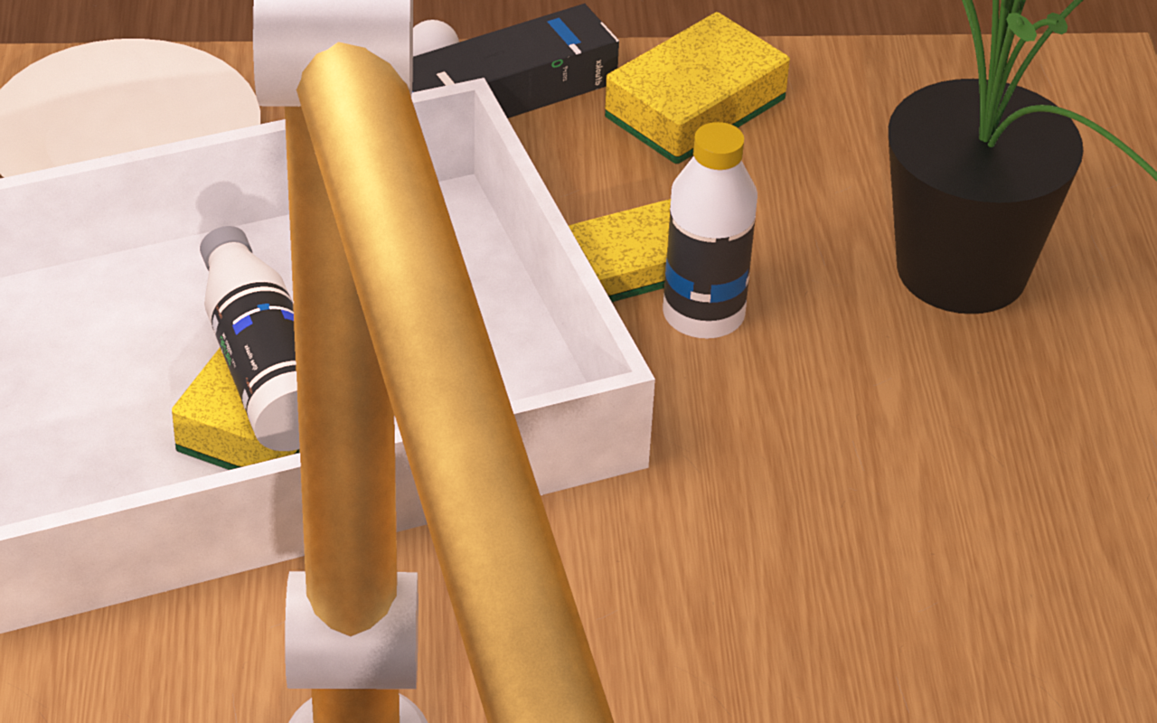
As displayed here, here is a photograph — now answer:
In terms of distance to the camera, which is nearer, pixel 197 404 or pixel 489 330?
pixel 197 404

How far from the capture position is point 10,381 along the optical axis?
164.8 centimetres

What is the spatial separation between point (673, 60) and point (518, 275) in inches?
8.52

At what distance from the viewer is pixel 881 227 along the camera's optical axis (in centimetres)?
178.4

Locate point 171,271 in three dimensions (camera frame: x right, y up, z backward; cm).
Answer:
(-26.3, 5.8, -172.5)

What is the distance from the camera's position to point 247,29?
2.945 metres

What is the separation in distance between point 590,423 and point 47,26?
1.542 metres

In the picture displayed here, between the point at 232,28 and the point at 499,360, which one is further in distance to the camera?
the point at 232,28

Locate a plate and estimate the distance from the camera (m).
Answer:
(117, 102), 1.845 m

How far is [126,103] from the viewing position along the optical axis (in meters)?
1.845

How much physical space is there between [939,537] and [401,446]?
32.5 centimetres

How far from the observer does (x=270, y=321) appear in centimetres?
156.8

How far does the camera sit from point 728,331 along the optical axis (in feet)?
5.584

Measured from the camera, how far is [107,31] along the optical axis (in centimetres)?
293.5

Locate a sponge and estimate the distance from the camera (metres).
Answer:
(695, 85), 1.826 metres

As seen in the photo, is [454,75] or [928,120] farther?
[454,75]

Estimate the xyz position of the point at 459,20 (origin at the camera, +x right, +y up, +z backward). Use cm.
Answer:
(-13.2, 37.9, -297.0)

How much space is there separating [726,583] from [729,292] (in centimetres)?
21.3

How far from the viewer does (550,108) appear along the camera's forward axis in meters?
1.862
